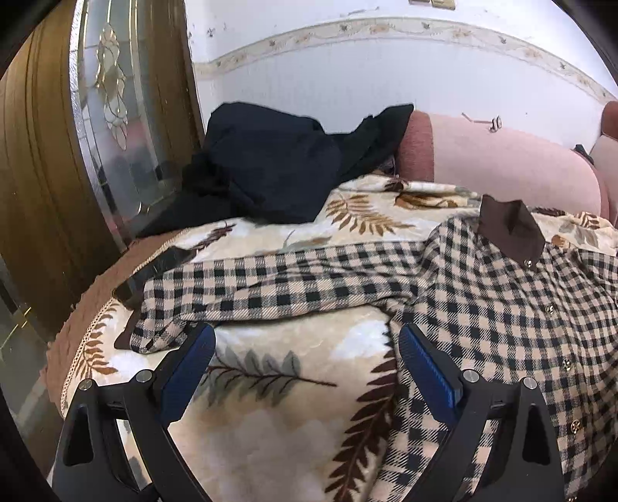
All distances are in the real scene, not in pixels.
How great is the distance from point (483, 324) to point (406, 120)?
564 mm

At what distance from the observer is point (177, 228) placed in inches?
18.83

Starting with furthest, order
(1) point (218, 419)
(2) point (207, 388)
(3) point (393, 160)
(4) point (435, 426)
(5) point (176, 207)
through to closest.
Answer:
(3) point (393, 160), (5) point (176, 207), (2) point (207, 388), (1) point (218, 419), (4) point (435, 426)

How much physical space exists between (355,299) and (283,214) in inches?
9.62

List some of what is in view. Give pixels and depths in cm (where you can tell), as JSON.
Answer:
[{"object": "dark garment", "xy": [270, 166], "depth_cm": 41.3}, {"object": "wood-and-glass door", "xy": [104, 116]}]

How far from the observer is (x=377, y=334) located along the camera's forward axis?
0.712ft

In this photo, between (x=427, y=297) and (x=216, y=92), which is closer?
(x=427, y=297)

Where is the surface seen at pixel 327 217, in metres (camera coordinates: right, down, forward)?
(0.036, -0.072, 0.421)

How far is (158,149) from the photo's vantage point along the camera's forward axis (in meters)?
0.759

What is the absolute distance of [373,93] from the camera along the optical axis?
2.170 feet

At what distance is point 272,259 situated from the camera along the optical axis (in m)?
0.320

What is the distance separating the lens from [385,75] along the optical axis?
60.5cm

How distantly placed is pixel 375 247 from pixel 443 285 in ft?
0.389

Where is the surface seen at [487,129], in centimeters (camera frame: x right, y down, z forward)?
(48.8, -34.7, 43.4)

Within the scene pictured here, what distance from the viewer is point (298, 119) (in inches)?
18.58

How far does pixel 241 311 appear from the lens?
20.8 centimetres

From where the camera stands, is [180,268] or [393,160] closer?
[180,268]
